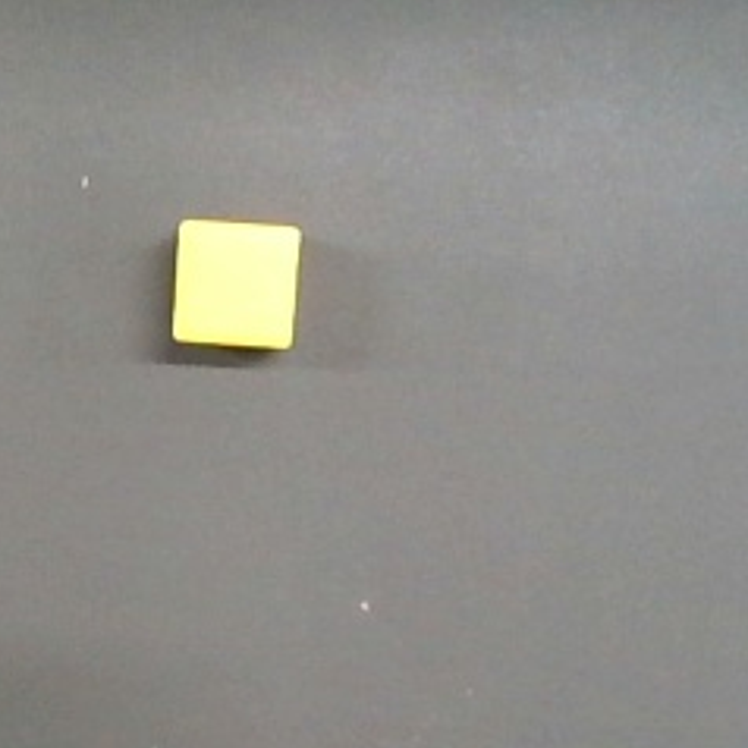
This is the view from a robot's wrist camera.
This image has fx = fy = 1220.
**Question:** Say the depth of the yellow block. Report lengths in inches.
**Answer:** Approximately 20.0 inches

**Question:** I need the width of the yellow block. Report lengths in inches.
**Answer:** Approximately 2.0 inches

